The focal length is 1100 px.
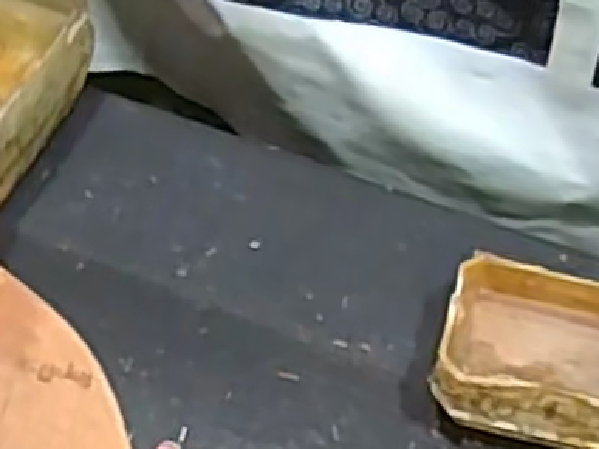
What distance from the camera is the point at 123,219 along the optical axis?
0.553 meters

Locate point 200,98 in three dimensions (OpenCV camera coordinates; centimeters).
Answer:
(-8.6, -11.0, 94.4)

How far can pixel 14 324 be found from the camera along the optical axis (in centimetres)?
38.4

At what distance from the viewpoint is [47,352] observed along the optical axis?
0.380m

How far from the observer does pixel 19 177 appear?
54.6 centimetres

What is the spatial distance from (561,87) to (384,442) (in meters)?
0.291

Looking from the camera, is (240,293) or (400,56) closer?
(240,293)

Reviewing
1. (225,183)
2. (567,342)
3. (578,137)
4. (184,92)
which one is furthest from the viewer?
(184,92)

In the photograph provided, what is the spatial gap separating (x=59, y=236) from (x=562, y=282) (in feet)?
0.799

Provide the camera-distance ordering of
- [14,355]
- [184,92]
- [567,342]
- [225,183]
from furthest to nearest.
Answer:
[184,92] → [225,183] → [567,342] → [14,355]

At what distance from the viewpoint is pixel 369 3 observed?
70.1cm

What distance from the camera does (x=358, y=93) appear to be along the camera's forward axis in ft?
2.408

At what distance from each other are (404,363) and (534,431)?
6.7cm

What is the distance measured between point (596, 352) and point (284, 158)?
185 mm

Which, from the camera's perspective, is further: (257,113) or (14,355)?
(257,113)

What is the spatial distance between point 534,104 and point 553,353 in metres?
0.254

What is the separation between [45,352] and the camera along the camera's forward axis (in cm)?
38.0

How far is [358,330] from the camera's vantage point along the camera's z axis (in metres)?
0.510

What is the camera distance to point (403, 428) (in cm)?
49.7

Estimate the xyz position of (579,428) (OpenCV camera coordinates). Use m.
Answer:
(0.113, 0.081, 0.452)

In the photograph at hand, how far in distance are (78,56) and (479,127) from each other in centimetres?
29.2

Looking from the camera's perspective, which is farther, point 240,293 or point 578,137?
point 578,137

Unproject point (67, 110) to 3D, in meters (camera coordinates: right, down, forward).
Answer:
(-0.123, -0.060, 0.574)
